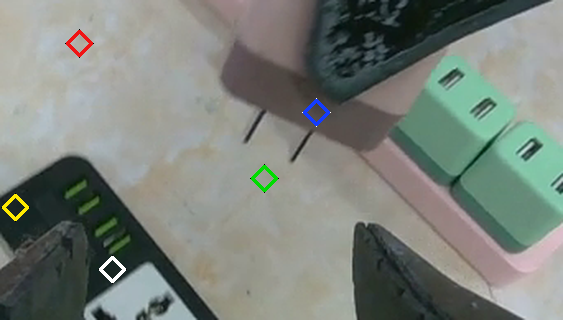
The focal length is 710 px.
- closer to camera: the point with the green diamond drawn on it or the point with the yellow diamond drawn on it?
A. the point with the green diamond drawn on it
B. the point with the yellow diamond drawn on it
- B
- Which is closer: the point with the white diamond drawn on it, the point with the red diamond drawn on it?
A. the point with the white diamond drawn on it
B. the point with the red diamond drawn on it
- A
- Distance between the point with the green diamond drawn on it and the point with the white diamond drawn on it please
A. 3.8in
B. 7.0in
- A
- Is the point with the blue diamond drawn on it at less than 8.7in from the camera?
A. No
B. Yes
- B
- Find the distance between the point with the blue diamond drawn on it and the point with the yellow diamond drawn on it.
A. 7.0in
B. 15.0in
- A
